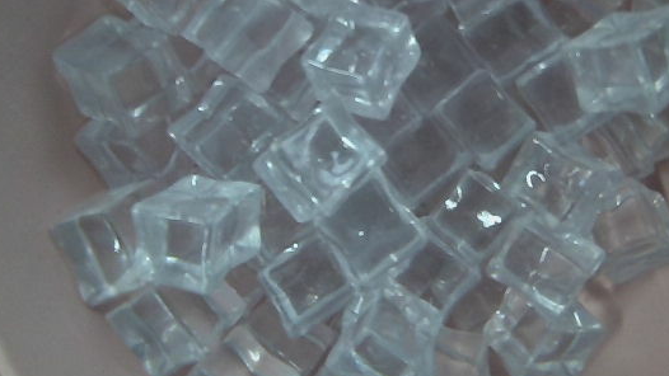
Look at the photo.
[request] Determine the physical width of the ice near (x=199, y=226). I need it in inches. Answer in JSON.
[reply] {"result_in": 1.1}
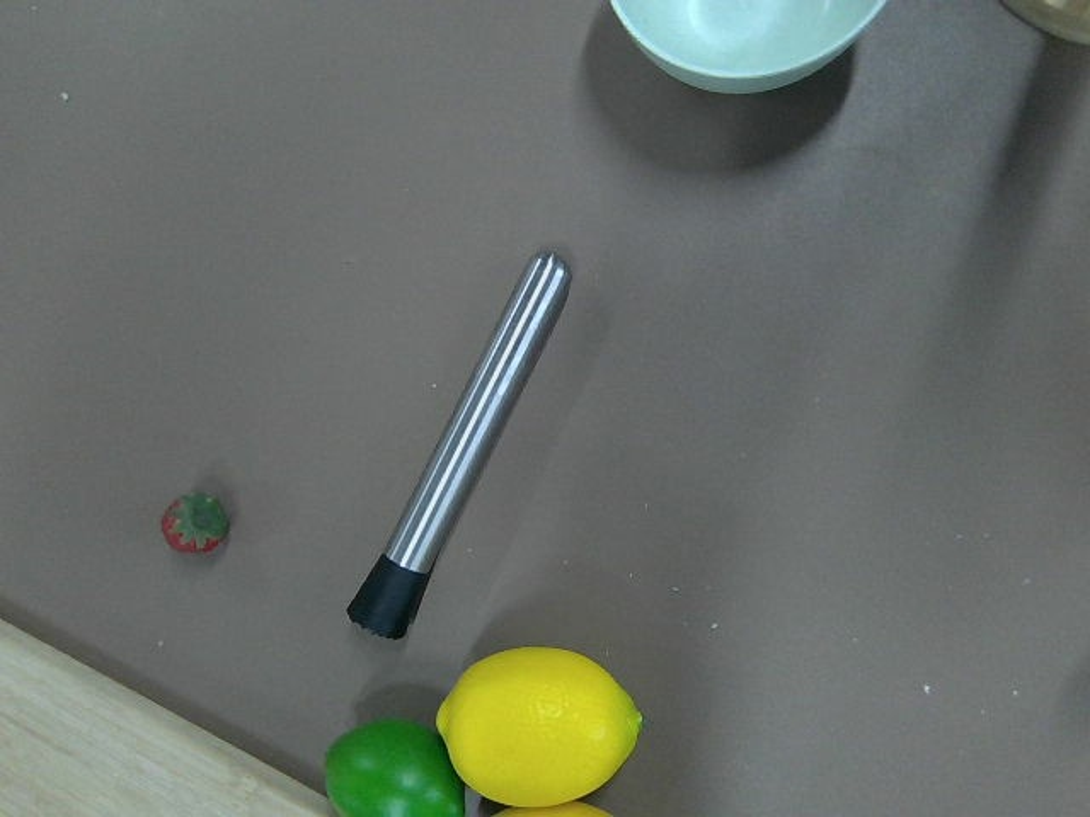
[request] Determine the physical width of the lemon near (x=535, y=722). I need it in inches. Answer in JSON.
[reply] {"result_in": 2.9}
